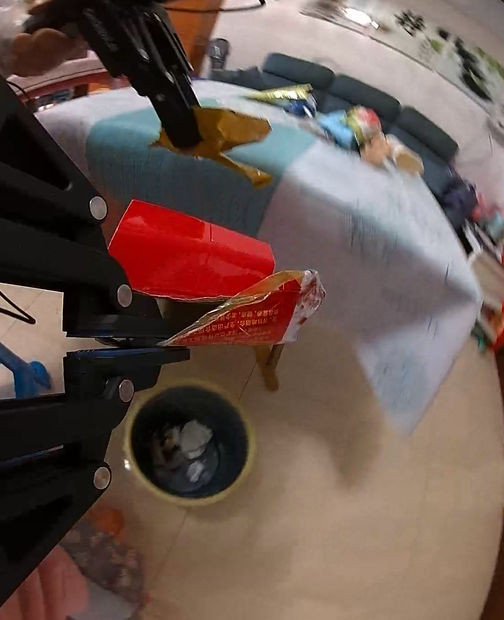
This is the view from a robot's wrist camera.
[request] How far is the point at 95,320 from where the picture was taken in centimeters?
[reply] 7.3
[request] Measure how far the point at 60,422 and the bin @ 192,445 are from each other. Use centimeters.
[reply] 66.6
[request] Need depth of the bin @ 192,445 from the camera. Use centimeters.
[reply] 63.0
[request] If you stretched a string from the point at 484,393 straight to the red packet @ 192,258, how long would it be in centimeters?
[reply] 173.3
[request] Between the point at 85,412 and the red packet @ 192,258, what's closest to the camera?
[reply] point at 85,412
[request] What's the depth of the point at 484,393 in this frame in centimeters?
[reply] 112.1
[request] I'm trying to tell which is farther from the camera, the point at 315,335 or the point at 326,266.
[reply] point at 315,335
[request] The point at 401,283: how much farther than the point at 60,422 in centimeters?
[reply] 20.4
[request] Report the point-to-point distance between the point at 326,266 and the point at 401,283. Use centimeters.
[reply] 7.9
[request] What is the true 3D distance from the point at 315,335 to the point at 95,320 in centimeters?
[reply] 99.4
